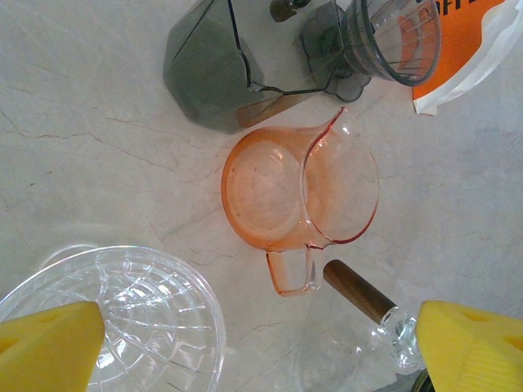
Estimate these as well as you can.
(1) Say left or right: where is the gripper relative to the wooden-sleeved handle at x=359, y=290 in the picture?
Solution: Left.
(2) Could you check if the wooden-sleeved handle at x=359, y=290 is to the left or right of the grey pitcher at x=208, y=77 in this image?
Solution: Right.
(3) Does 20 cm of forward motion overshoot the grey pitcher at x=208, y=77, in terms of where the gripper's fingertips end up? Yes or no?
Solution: Yes.
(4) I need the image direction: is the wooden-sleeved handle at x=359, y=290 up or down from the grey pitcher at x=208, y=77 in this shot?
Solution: Down.
